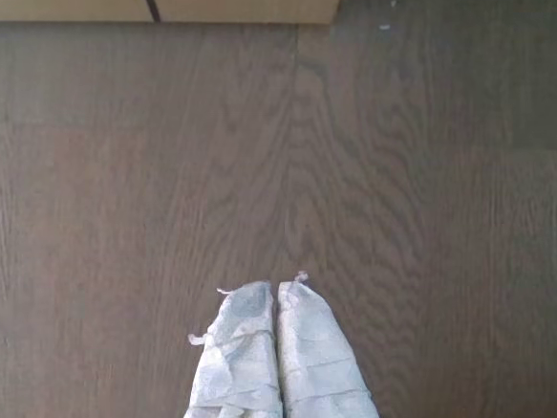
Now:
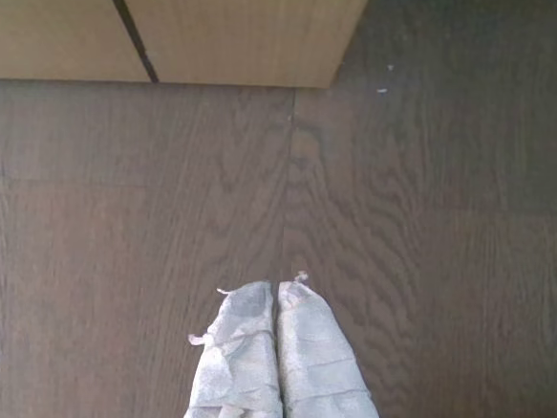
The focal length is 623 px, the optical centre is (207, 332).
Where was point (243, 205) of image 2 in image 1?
[246, 144]
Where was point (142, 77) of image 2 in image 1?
[145, 17]
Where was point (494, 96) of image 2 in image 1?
[498, 29]
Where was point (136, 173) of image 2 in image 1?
[139, 114]
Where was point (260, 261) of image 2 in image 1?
[265, 201]
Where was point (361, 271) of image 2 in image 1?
[367, 209]
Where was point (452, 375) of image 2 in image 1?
[460, 313]
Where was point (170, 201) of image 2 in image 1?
[174, 142]
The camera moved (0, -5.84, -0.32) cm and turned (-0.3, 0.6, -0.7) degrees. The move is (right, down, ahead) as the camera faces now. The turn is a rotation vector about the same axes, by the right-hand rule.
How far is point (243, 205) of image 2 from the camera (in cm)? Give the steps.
Same point in image 1: (246, 144)
Lens distortion: small
Corrected for the turn = (246, 144) rotated by (0.3, -0.6, 0.7) degrees = (242, 141)
Disparity in y = 141 - 205 = -64 px
Pixels from centre = 141 - 332 = -191 px
Depth = (focal length · move down - pixels from centre · move ahead) / disparity = (623 · (-5.84) - (-191) · (-0.32)) / (-64) = (-3638.32 - 61.12) / (-64) = -3699.44 / (-64) = 57.8 cm
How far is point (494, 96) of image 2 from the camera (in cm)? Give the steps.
Same point in image 1: (498, 29)
Lens distortion: small
Corrected for the turn = (498, 29) rotated by (0.3, -0.6, 0.7) degrees = (495, 30)
Disparity in y = 30 - 96 = -66 px
Pixels from centre = 30 - 332 = -302 px
Depth = (focal length · move down - pixels from centre · move ahead) / disparity = (623 · (-5.84) - (-302) · (-0.32)) / (-66) = (-3638.32 - 96.64) / (-66) = -3734.96 / (-66) = 56.6 cm
